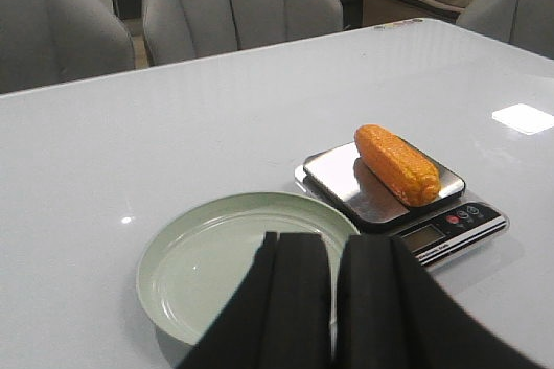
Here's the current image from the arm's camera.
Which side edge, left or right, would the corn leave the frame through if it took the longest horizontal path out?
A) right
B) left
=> B)
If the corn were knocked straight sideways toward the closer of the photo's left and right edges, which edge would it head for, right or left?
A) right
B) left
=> A)
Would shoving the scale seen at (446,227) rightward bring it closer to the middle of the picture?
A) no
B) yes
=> A)
